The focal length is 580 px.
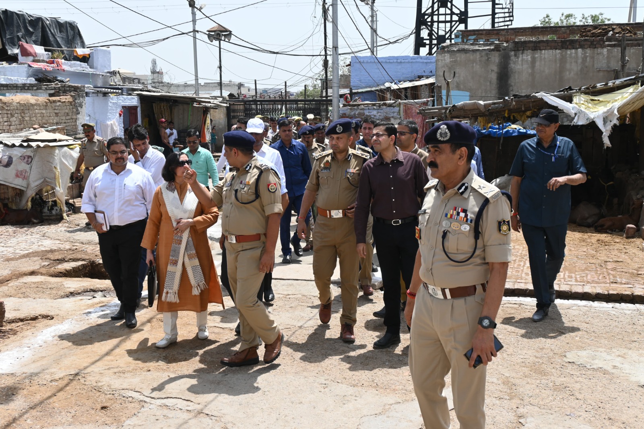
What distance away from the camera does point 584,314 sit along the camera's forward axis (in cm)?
608

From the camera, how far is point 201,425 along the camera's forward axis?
3820 mm

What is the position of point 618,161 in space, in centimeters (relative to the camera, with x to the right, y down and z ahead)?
(673, -119, 1323)

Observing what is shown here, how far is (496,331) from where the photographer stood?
561 cm

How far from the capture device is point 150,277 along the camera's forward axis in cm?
548

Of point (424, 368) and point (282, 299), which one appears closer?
point (424, 368)

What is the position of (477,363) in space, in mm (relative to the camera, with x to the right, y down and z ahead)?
(757, 727, 2842)

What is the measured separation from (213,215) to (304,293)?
2136 mm

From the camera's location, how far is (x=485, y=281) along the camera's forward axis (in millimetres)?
2971

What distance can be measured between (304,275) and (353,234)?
2.52 m

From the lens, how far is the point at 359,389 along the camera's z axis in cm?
436

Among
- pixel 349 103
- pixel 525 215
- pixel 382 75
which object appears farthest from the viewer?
pixel 382 75

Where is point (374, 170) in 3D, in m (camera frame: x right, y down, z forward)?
(0.46, -0.39, 5.10)

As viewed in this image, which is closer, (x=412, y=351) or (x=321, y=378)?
(x=412, y=351)

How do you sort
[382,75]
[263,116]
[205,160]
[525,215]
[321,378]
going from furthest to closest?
1. [382,75]
2. [263,116]
3. [205,160]
4. [525,215]
5. [321,378]

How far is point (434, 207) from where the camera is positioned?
10.2ft

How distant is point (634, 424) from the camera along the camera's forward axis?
12.3ft

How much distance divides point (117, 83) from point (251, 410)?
81.4 feet

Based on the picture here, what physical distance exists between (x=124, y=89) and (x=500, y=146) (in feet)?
45.6

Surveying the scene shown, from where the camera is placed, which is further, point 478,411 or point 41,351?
point 41,351

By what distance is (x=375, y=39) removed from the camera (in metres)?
38.1

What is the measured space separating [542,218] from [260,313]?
9.61 feet

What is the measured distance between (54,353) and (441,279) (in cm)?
377
